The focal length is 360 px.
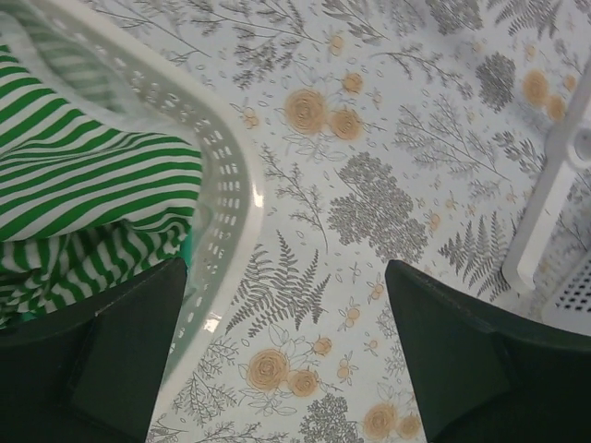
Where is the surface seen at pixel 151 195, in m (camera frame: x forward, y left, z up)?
(0.189, 0.071, 0.016)

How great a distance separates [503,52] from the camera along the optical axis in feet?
1.285

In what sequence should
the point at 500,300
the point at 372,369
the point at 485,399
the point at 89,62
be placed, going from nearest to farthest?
the point at 485,399
the point at 89,62
the point at 372,369
the point at 500,300

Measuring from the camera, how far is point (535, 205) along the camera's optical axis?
415 millimetres

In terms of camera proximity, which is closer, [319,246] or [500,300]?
[319,246]

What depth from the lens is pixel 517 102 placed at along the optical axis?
40.5cm

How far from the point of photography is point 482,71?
0.384 metres

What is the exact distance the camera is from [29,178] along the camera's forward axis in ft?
0.552

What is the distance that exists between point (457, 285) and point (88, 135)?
378mm

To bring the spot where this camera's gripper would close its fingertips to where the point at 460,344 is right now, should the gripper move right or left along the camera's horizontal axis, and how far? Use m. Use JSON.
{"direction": "right", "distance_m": 0.043}

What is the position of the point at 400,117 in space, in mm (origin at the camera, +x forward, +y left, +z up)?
(356, -110, 106)

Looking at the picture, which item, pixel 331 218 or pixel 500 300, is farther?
pixel 500 300

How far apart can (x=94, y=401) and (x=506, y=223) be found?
1.474 ft

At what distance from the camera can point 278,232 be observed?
325 mm

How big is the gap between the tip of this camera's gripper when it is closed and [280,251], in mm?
178

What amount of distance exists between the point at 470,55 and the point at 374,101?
12.9cm

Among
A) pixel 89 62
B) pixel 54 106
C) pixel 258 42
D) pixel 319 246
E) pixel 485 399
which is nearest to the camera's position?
pixel 485 399

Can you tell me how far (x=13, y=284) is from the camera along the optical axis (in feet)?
0.581

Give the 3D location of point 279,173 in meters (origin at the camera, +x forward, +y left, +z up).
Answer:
(0.320, 0.008, 0.045)

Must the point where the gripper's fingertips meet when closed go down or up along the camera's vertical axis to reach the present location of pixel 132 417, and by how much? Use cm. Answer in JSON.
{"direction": "down", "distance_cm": 3.7}

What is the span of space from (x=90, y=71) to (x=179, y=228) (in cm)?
12.8

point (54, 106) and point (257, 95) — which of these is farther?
point (257, 95)

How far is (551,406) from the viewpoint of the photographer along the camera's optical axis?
0.059 metres

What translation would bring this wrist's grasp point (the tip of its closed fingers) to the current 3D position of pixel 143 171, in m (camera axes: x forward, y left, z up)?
(0.042, 0.075, 0.046)

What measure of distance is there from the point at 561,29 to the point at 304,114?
1.128 ft

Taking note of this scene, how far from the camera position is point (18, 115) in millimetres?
190

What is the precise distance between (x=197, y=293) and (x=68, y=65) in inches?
6.56
